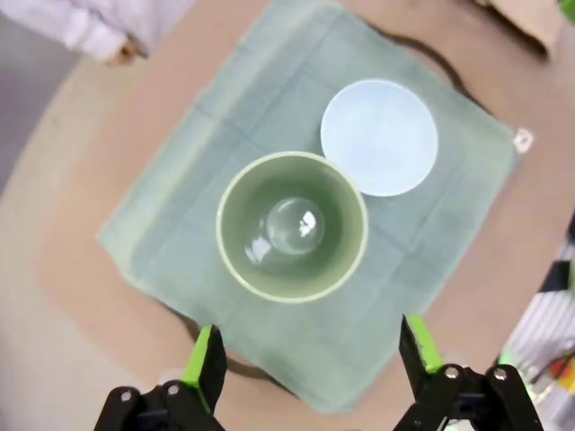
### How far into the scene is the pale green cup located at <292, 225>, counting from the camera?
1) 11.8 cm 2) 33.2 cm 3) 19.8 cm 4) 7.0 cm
2)

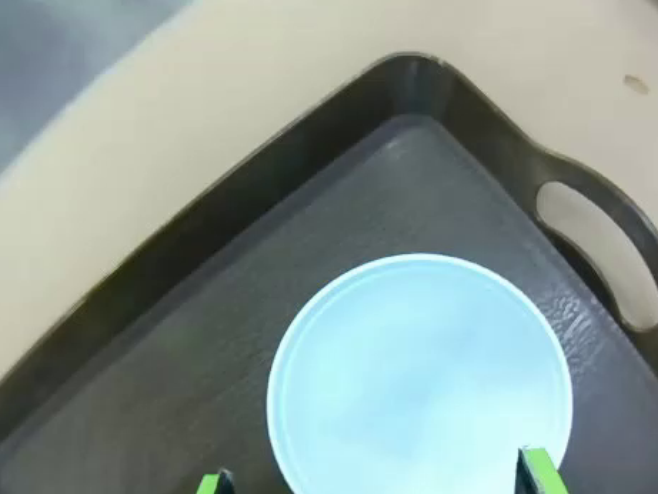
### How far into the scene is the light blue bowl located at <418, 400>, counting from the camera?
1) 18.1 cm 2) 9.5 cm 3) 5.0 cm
1)

